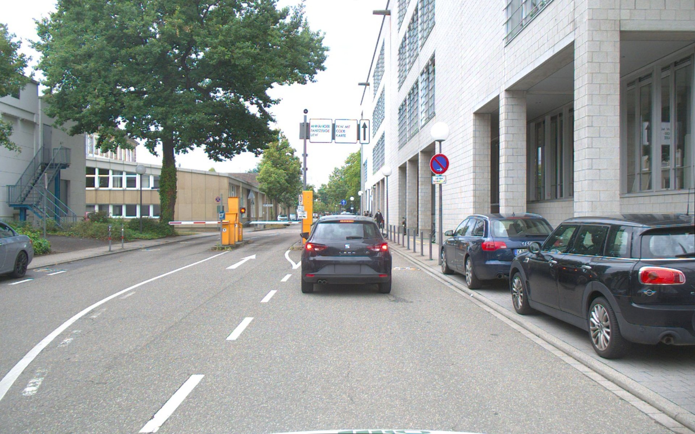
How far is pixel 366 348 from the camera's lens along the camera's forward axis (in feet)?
22.0

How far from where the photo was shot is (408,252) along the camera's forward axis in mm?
23024

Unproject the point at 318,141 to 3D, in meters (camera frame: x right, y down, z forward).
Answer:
(-1.57, -3.12, 26.56)

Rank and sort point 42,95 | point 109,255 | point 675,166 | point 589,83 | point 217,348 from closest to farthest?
point 217,348 → point 589,83 → point 675,166 → point 109,255 → point 42,95

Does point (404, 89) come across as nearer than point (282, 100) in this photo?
No

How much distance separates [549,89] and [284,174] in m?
52.8

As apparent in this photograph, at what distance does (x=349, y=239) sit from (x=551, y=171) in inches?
530

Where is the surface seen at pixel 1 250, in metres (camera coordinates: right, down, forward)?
(-7.95, 0.81, 13.22)

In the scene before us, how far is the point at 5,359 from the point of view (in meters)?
6.24

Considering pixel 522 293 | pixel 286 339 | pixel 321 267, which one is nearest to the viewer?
pixel 286 339

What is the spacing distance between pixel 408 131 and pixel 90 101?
19141 mm

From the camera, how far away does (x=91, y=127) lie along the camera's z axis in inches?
1246

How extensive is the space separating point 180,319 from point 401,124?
35280 millimetres

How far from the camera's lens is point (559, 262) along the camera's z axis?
7442mm

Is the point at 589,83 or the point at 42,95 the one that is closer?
the point at 589,83

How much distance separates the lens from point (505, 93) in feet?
55.7

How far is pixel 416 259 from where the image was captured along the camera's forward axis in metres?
19.2

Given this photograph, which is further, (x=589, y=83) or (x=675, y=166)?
(x=675, y=166)

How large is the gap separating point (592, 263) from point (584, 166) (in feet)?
18.7

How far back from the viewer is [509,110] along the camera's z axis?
17.0 m

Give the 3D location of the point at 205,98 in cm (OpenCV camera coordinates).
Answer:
(-975, -722, 3846)

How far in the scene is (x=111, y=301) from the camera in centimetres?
1023

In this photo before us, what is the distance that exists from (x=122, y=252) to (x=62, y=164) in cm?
1697
